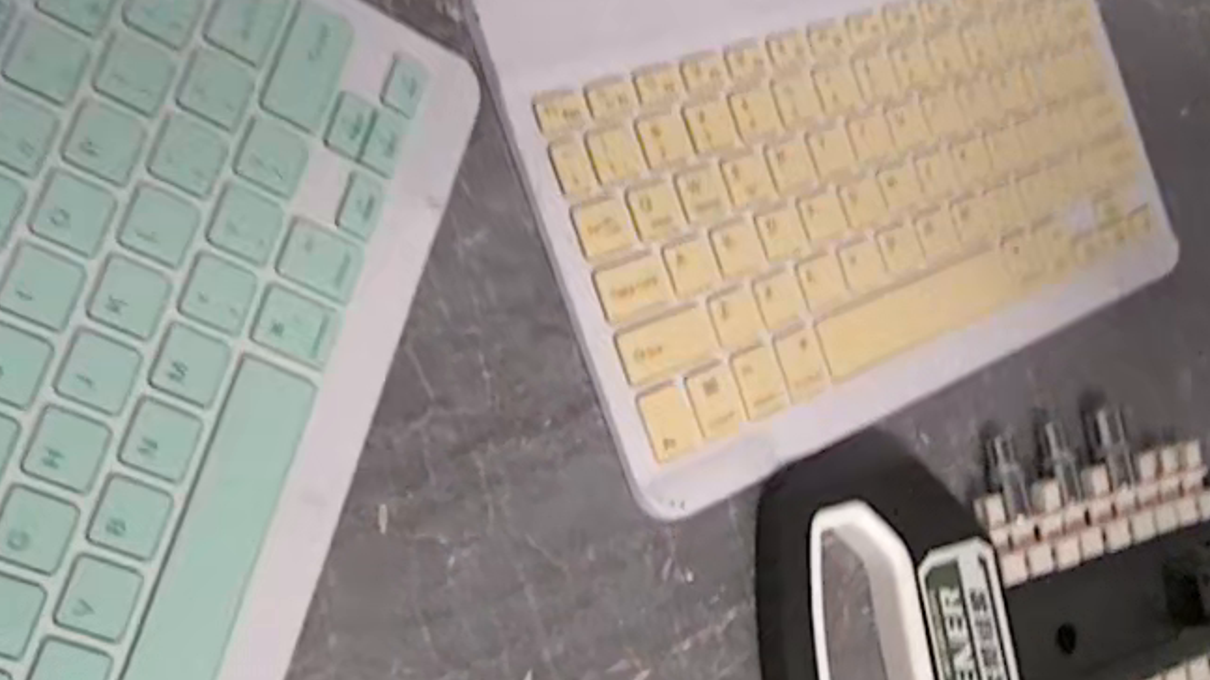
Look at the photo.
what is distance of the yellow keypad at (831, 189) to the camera The yellow keypad at (831, 189) sits about 38.5 centimeters away.
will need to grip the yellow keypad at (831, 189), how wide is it Around 9.9 centimeters across.
